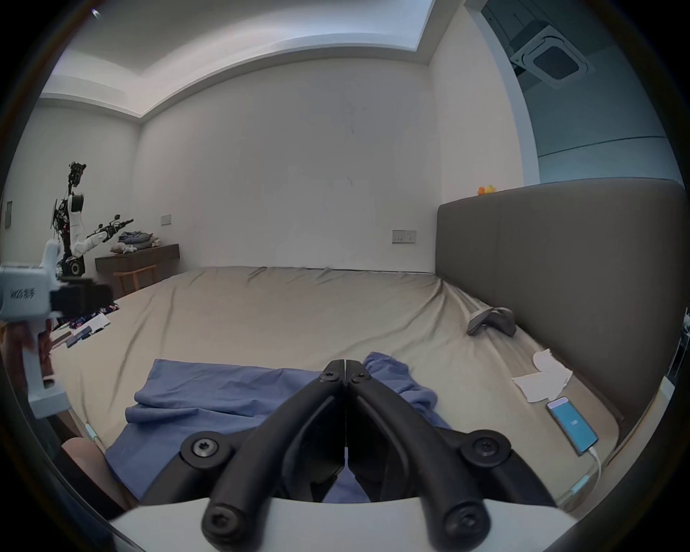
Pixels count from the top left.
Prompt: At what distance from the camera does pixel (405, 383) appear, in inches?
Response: About 13.3in.

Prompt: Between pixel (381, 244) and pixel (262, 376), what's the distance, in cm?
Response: 120.1cm or so.

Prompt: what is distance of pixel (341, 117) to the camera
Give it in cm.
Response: Depth: 119.0cm.

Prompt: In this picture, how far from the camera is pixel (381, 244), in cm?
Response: Roughly 140.5cm from the viewpoint.

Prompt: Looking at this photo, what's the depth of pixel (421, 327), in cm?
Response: Maybe 61.0cm.

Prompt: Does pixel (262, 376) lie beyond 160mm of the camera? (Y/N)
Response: Y

